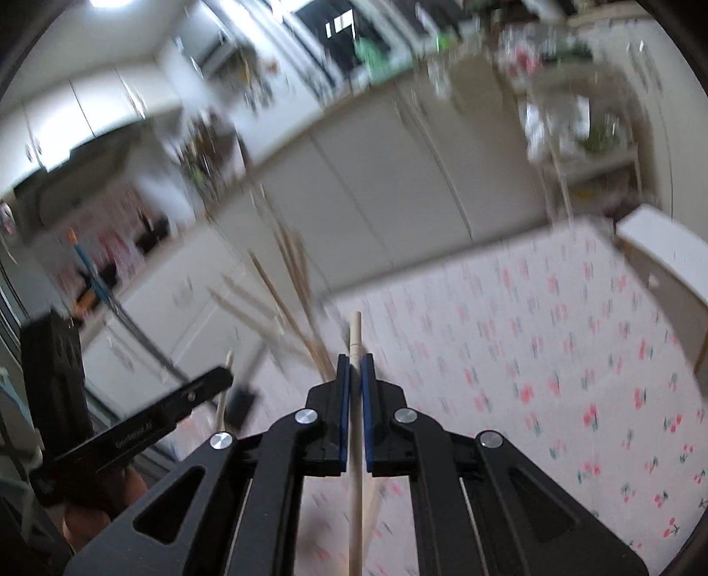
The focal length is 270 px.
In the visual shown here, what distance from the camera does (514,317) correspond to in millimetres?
245

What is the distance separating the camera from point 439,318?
0.310 metres

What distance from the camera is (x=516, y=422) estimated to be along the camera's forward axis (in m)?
0.171

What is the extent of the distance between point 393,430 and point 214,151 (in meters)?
1.913

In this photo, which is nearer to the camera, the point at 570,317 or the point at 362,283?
the point at 570,317

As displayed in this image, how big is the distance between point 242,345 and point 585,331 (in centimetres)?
139.2

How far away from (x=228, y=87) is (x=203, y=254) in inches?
43.85

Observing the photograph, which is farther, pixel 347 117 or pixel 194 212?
pixel 194 212

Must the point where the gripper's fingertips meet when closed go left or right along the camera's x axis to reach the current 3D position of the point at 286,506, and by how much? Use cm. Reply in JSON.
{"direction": "left", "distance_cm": 1.7}

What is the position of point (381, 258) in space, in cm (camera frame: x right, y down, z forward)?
(11.5, -17.7, 123.1)

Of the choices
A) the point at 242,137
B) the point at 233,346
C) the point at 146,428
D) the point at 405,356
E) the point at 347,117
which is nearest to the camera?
the point at 146,428

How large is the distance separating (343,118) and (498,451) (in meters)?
1.047

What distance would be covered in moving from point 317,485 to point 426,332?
206mm

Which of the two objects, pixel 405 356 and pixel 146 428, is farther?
pixel 405 356

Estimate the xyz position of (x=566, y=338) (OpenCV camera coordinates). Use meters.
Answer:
(0.189, 0.038, 0.190)

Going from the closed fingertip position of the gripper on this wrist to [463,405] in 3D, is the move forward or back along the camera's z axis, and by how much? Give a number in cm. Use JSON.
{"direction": "forward", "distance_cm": 8.3}

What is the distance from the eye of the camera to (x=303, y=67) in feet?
3.768

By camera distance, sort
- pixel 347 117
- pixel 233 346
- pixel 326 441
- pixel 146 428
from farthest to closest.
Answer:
pixel 233 346, pixel 347 117, pixel 146 428, pixel 326 441

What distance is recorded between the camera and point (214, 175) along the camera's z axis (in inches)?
58.71

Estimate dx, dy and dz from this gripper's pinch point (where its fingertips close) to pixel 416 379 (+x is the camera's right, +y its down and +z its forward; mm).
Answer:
(60, 47, 137)

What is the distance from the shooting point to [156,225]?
116.2 centimetres

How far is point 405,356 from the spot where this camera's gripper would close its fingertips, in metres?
0.181

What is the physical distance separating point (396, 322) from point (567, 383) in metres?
0.226

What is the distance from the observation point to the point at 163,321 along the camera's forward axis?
3.177 ft

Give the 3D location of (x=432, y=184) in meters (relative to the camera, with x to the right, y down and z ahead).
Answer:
(0.289, -0.420, 0.935)

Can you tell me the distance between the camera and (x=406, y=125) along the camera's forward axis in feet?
2.632

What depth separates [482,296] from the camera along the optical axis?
0.960 ft
